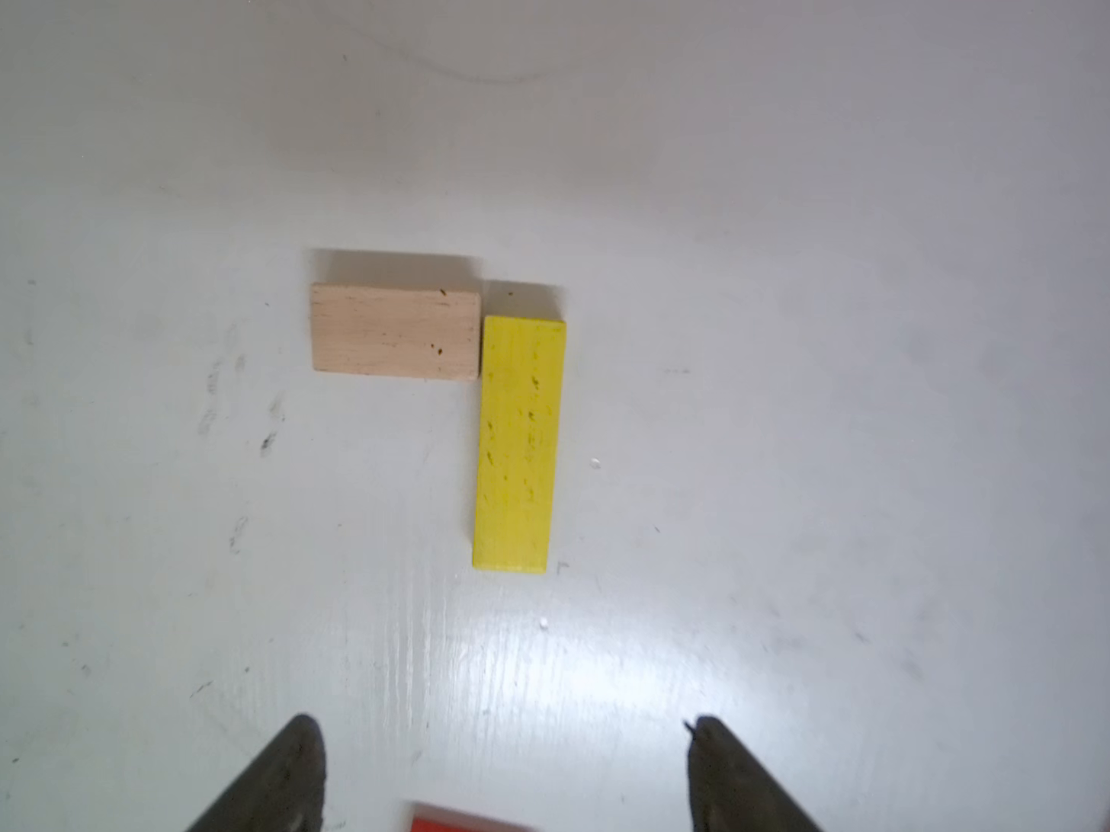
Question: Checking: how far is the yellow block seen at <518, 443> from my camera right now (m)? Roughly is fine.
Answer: 0.19 m

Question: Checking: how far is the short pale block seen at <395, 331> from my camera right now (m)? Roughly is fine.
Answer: 0.18 m

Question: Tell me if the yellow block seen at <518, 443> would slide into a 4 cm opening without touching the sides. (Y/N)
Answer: Y

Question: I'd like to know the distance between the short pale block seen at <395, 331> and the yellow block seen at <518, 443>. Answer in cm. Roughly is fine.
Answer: 6 cm

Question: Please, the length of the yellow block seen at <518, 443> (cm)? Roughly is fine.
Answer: 9 cm

